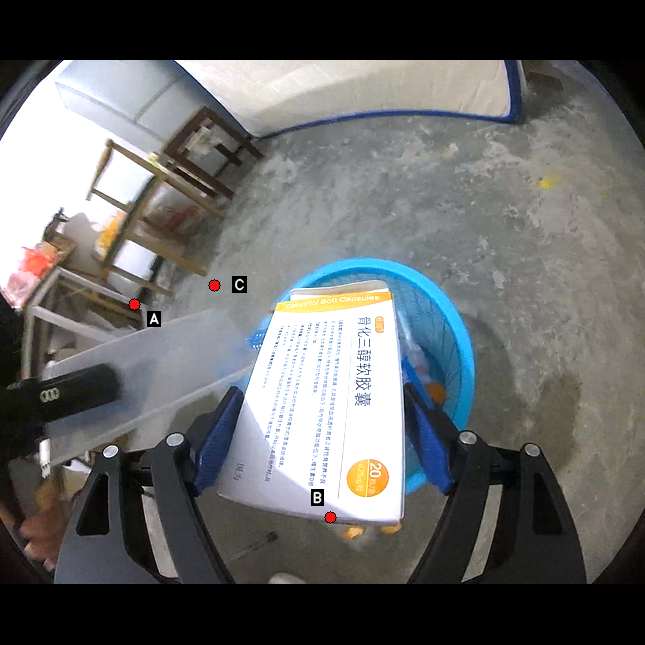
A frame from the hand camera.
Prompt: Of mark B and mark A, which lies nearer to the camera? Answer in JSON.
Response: {"answer": "mark B"}

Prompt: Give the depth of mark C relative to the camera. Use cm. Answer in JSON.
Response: {"answer_cm": 82.2}

